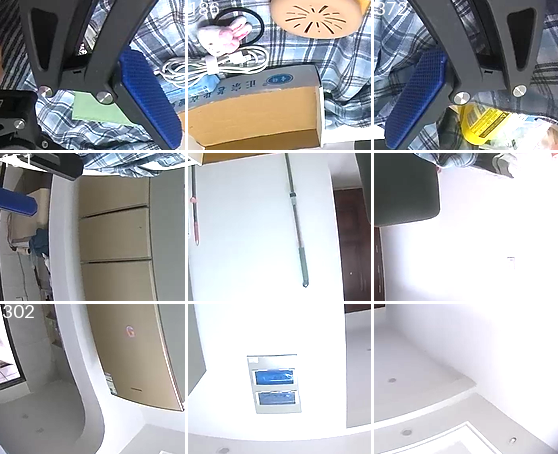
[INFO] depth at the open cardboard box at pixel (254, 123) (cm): 40.2
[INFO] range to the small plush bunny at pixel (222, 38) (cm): 17.7
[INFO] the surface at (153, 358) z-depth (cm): 97.4
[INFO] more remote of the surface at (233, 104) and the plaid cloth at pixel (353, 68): surface at (233, 104)
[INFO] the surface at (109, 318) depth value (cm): 99.5
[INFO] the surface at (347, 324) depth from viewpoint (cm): 396.7
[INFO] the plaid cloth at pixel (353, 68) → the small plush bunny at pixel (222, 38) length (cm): 16.1
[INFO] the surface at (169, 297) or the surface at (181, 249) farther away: surface at (181, 249)
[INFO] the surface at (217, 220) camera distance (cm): 152.8
